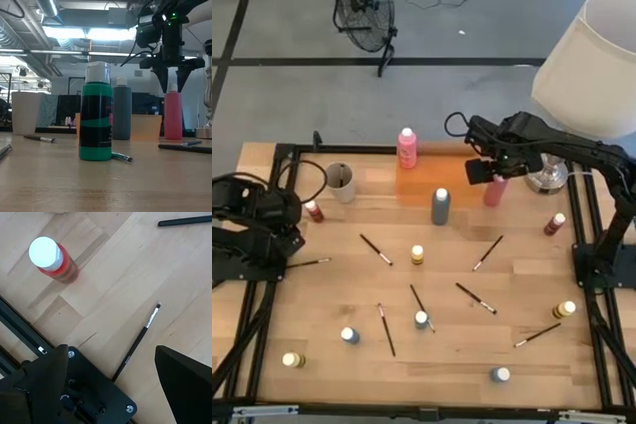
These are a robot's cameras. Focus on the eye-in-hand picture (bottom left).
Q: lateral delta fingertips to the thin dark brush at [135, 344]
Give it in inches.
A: right by 1.9 inches
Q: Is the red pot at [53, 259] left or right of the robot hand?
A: left
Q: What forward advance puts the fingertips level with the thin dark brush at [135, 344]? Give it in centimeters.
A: approximately 14.2 centimeters
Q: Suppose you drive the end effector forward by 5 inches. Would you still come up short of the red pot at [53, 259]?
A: nope
